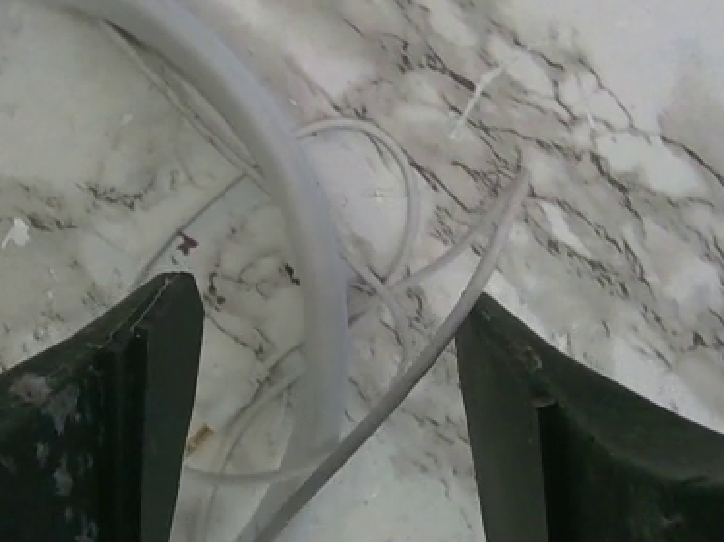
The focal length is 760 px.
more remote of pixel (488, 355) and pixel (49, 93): pixel (49, 93)
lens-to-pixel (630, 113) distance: 221 mm
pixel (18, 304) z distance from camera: 213 mm
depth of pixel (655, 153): 224 mm
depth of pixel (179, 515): 228 mm
